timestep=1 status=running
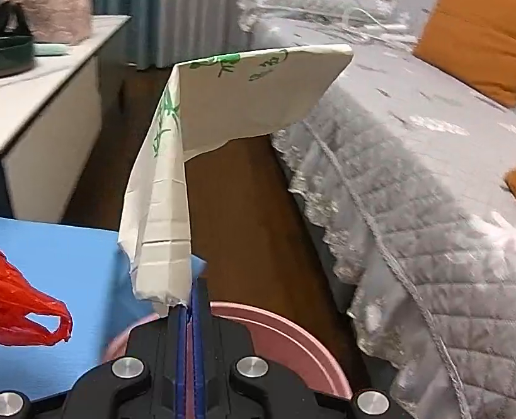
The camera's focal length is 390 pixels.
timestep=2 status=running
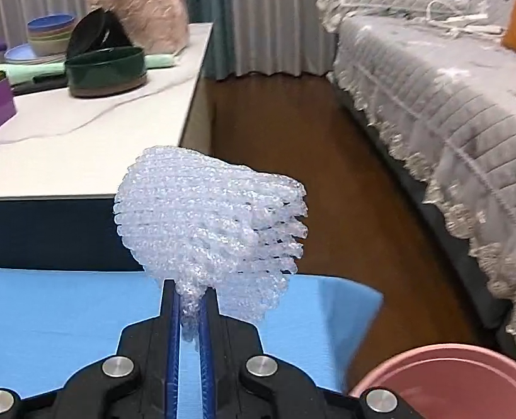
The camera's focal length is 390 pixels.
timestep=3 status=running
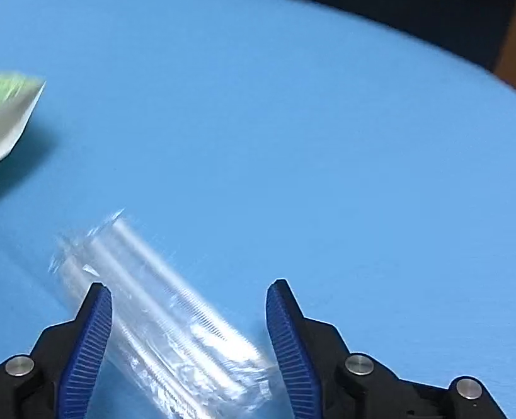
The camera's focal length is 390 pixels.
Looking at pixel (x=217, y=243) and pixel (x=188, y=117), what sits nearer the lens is pixel (x=217, y=243).
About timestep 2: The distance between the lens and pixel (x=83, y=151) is 39 centimetres.
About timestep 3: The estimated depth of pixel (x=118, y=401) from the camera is 12 centimetres.
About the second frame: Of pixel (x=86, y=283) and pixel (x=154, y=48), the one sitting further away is pixel (x=154, y=48).
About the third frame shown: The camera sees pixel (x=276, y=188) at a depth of 18 centimetres.
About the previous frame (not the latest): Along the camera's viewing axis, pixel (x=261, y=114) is 160 centimetres out.
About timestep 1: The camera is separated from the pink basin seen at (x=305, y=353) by 39 centimetres.
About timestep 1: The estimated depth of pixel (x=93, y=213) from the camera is 93 centimetres.
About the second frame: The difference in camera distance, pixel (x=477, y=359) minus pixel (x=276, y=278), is 18 centimetres.
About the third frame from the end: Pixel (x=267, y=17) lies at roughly 147 centimetres from the camera.
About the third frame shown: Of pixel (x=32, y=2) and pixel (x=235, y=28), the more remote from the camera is pixel (x=32, y=2).
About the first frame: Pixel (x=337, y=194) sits 72 centimetres from the camera.
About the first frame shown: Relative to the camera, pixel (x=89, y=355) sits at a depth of 29 centimetres.
